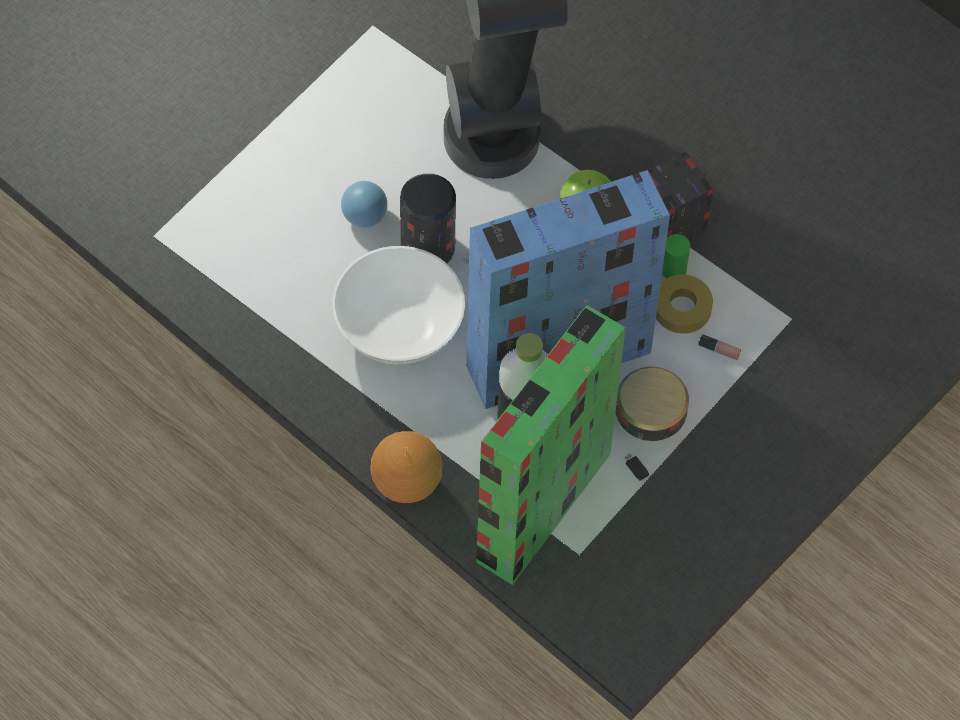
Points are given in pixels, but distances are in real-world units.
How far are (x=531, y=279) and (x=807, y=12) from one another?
2.369 feet

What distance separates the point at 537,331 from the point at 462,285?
8.88 inches

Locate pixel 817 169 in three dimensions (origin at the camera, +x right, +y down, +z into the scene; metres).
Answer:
(0.417, -0.235, 3.732)

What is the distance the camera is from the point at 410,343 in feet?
11.800

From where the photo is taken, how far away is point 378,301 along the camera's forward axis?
11.884ft

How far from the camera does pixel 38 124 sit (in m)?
3.745

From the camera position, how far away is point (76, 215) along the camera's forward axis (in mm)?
3681

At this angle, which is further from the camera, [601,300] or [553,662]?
[553,662]

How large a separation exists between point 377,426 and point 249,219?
32.5 cm

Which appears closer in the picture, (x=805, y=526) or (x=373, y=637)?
(x=805, y=526)

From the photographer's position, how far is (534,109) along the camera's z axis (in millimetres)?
3627

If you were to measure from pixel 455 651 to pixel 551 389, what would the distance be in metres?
0.935

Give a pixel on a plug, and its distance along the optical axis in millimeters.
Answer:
(636, 467), 3519 millimeters

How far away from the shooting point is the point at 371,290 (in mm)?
3620

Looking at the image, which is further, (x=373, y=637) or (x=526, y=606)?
(x=373, y=637)

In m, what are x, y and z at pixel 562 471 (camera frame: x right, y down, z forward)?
(0.092, 0.124, 3.368)

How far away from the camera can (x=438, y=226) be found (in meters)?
3.562

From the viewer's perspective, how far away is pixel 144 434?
4238 millimetres
